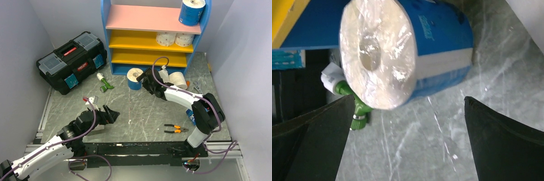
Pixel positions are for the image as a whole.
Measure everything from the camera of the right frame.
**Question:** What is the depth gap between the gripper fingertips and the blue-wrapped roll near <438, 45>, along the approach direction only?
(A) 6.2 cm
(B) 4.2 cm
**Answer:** B

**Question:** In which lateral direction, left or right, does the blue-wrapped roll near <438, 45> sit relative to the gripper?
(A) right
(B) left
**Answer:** A

